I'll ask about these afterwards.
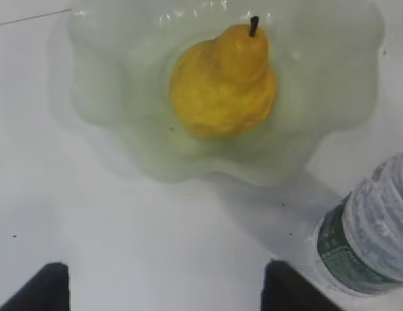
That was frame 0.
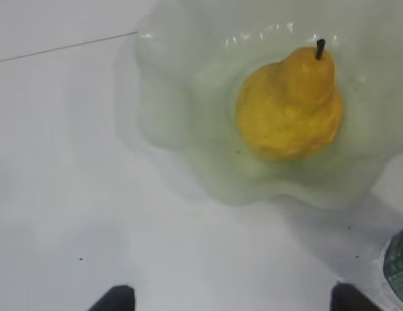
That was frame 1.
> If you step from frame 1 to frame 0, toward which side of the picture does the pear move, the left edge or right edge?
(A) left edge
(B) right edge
A
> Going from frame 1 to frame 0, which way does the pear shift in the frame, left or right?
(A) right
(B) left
B
